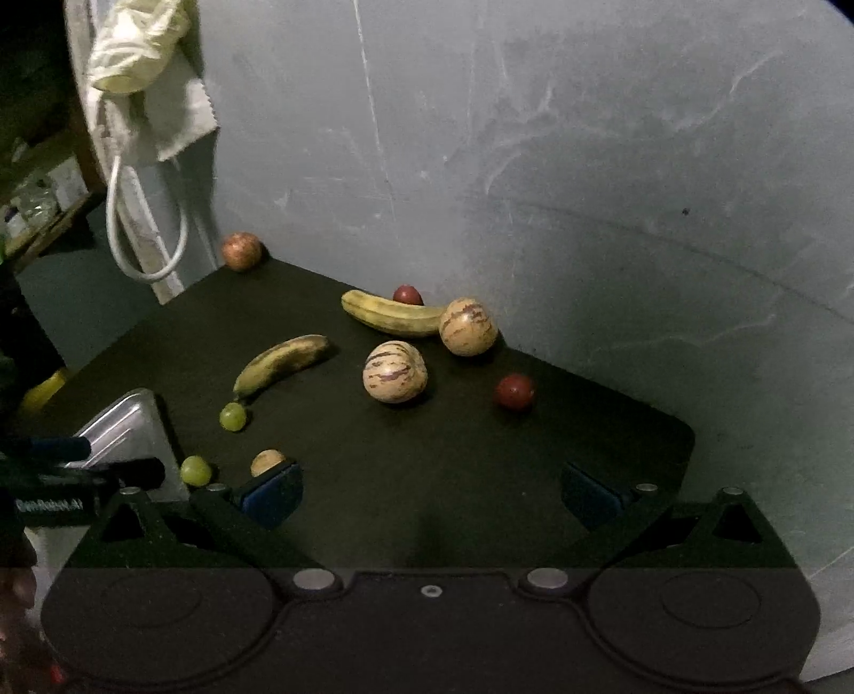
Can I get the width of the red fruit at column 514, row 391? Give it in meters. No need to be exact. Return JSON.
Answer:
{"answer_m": 0.03}
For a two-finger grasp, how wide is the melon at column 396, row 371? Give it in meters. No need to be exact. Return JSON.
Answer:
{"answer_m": 0.05}
